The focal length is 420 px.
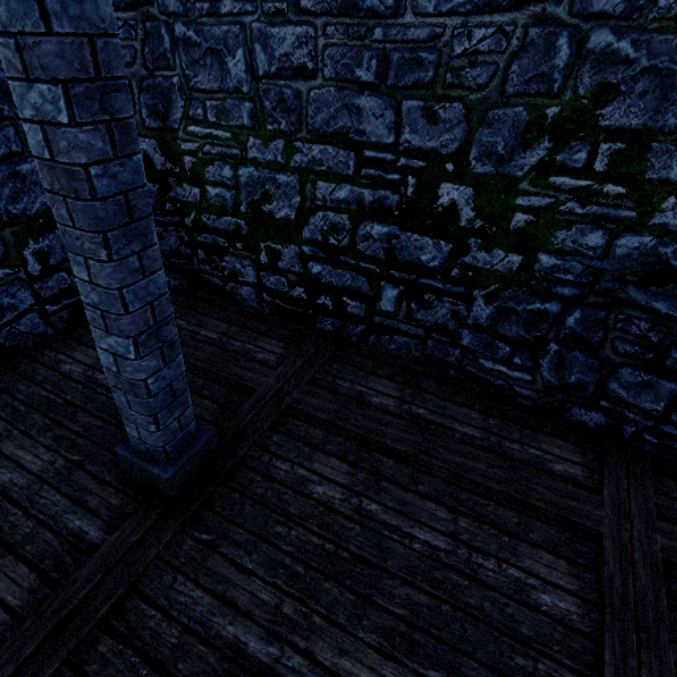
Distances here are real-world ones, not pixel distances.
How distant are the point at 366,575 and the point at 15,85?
3.21 meters

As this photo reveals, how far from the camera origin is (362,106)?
3649 millimetres

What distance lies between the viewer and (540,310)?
378cm

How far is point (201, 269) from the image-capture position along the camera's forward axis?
5.48 meters

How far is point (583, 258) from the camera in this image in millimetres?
3504

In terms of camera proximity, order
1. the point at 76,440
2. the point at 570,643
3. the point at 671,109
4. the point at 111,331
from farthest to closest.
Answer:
1. the point at 76,440
2. the point at 671,109
3. the point at 570,643
4. the point at 111,331

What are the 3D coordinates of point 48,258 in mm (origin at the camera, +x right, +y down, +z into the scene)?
(-3183, -871, 4448)

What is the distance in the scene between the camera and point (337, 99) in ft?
12.2

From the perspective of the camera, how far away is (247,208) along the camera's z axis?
4677 millimetres

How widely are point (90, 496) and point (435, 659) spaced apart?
8.51 feet

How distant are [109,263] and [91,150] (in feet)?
1.73

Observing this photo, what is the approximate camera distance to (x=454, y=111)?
133 inches

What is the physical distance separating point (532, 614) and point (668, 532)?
1.31 meters

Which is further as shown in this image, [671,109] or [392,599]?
[671,109]

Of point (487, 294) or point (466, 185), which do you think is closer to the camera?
point (466, 185)

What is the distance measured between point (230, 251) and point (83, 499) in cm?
313

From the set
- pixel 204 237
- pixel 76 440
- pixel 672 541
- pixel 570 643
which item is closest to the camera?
pixel 570 643

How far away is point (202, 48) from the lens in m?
4.00

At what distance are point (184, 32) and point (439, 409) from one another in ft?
14.2

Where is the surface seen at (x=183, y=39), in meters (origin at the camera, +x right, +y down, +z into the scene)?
(-1.50, -2.86, 4.04)

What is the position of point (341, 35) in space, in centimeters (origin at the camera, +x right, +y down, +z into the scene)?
(1, -241, 345)

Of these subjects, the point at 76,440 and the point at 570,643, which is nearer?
the point at 570,643

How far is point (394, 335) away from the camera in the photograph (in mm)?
4660
